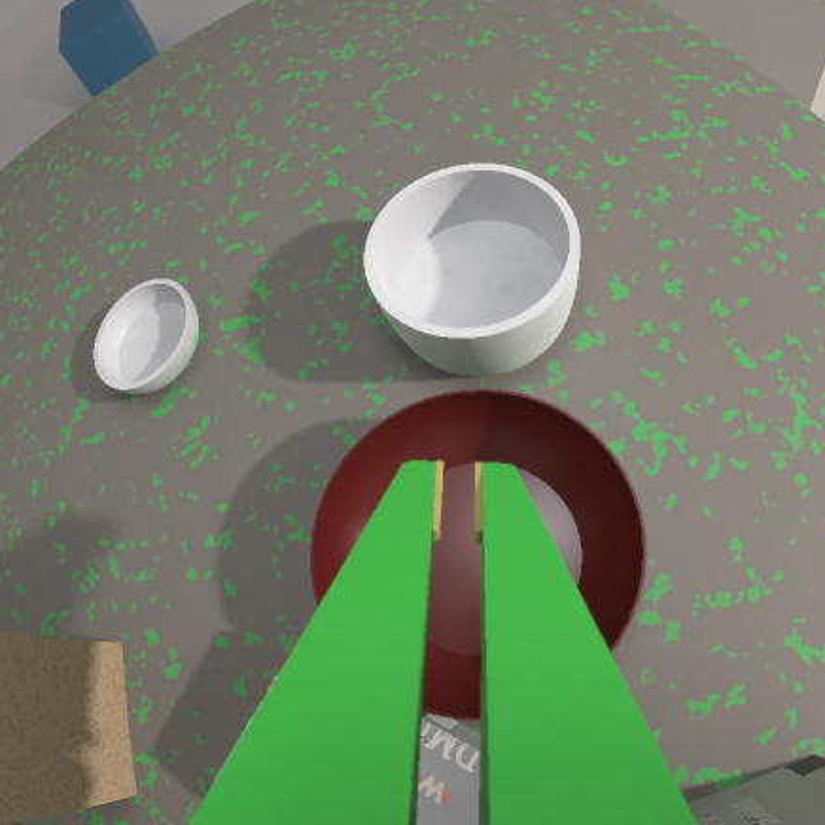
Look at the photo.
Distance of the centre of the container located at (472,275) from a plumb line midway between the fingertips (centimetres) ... 10.5
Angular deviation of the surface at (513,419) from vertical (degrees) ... 34
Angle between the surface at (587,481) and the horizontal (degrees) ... 48
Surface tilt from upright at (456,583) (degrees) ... 90
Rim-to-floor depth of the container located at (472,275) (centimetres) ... 3.2
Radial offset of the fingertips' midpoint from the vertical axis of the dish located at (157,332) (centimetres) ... 19.5
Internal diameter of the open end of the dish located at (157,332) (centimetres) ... 5.6
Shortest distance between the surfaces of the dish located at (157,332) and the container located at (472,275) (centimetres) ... 9.5
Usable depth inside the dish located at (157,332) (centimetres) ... 1.3
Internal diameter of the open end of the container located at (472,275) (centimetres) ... 7.7
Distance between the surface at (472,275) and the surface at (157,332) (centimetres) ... 16.4
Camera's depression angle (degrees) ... 66
